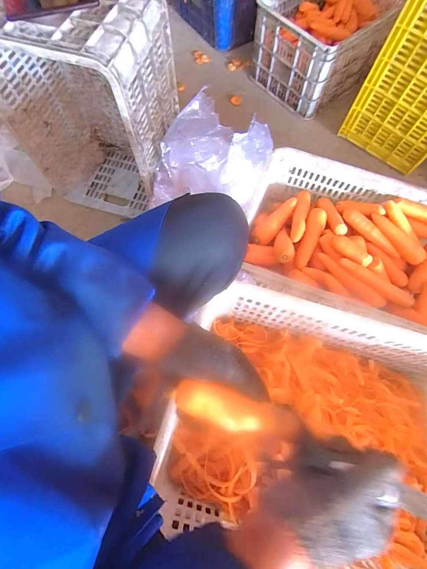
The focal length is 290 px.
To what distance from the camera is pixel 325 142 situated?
44.26 inches

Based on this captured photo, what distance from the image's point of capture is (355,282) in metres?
0.675

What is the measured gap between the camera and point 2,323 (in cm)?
20.7

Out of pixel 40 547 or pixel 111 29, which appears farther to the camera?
pixel 111 29

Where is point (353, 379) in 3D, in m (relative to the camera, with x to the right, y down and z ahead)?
(0.335, 0.225, 0.705)

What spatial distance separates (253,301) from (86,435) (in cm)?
39.0

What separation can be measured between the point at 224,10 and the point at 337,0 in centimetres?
43.5

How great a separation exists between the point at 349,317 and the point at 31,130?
0.909m

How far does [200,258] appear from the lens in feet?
1.336

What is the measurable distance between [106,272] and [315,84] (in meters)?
1.072

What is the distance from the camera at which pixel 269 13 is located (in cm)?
96.2

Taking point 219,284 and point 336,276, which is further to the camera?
point 336,276

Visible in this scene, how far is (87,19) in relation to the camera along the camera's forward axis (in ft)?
1.847

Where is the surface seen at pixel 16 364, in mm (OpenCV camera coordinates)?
(-130, 53, 200)

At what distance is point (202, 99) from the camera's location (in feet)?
2.170

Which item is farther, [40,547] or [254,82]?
[254,82]

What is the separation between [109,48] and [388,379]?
3.134 feet

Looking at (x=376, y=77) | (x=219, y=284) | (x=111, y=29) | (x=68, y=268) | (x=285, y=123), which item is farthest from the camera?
(x=285, y=123)

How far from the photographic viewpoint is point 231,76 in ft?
4.026

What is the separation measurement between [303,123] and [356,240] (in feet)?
2.188

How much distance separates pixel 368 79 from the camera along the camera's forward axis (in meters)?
0.884

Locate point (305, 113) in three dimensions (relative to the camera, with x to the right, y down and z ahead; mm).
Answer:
(358, -663, 1116)

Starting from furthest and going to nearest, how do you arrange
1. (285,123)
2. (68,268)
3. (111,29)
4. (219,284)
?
(285,123), (111,29), (219,284), (68,268)
